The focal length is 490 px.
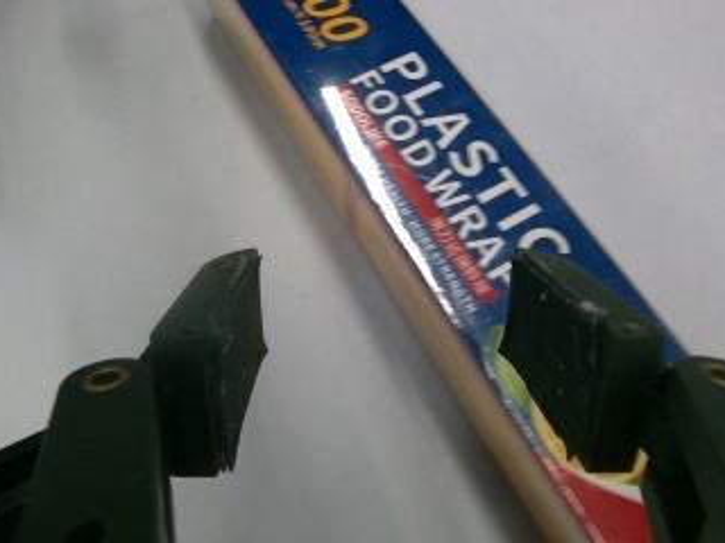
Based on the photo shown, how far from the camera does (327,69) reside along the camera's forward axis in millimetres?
163

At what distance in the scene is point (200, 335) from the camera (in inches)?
2.74

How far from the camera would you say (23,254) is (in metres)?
0.20

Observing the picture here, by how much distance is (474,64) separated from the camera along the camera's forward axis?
230 mm

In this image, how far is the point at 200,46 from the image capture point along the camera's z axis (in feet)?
0.77

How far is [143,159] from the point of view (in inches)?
8.35

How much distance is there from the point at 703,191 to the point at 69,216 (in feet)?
0.87

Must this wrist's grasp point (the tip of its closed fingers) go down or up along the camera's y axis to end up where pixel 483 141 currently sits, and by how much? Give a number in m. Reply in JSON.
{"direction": "up", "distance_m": 0.047}

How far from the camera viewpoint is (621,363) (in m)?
0.07

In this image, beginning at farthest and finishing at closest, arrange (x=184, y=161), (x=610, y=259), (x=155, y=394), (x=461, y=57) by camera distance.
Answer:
(x=461, y=57), (x=184, y=161), (x=610, y=259), (x=155, y=394)

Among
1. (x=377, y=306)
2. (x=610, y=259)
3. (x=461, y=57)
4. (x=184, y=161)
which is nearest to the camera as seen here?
(x=610, y=259)

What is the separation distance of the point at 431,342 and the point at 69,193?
0.17 metres

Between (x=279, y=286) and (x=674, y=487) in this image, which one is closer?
(x=674, y=487)

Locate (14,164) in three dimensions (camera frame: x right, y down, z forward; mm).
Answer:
(-152, -47, 212)

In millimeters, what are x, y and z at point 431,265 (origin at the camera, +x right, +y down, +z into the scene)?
(19, -2, 138)

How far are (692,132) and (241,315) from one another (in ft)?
0.74

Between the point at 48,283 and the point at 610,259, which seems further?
the point at 48,283

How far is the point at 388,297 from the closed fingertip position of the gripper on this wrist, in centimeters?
7.7

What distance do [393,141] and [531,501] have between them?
11.2 centimetres

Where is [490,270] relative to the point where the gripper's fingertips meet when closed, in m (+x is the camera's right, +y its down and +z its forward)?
(0.028, -0.007, 0.025)

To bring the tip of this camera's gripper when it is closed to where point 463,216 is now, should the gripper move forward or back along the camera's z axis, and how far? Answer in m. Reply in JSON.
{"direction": "forward", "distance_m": 0.031}

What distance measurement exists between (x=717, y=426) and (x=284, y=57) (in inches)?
6.17

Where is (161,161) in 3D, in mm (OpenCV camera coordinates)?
(-87, -48, 212)

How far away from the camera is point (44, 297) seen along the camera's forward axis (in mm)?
190

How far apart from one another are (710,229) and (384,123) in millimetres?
146

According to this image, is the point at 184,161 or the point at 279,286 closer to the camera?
the point at 279,286

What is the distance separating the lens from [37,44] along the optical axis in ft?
0.78
